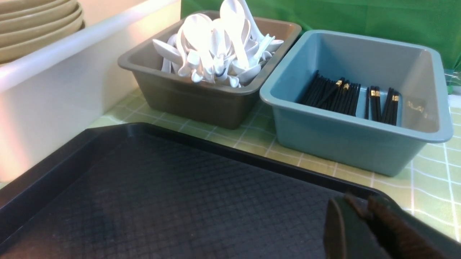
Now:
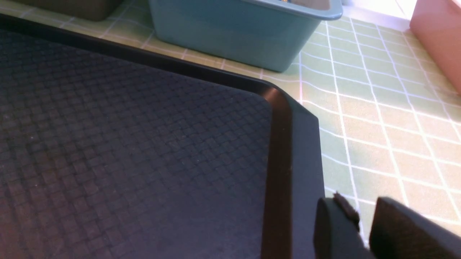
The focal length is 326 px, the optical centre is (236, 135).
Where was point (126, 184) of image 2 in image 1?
out of view
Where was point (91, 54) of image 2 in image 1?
[230, 161]
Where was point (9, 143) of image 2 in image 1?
[177, 238]
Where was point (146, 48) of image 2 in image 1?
[270, 153]
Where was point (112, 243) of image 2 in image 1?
out of view
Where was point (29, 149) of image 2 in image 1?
[190, 245]
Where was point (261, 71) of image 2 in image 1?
[372, 175]
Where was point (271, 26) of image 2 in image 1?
[381, 142]
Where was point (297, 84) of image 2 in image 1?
[409, 191]
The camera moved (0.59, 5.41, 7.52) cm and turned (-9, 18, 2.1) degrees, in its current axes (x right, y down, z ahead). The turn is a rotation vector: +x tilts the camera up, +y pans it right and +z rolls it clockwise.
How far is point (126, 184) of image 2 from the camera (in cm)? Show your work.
Same point in image 1: out of view, so can't triangulate
Estimated depth ~ 23.6 cm
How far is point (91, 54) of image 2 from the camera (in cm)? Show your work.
Same point in image 1: (230, 161)
Lens distortion: small
With the camera's turn undone = (230, 161) rotated by (9, -18, -2.1) degrees = (123, 111)
Disparity in y = 111 - 54 = 57 px
Pixels from centre = 111 - 135 = -24 px
Depth = (focal length * move down - pixels from centre * move ahead) / disparity = (326 * 5.41 - (-24) * 7.52) / 57 = (1763.66 - (-180.48)) / 57 = 1944.14 / 57 = 34.1 cm
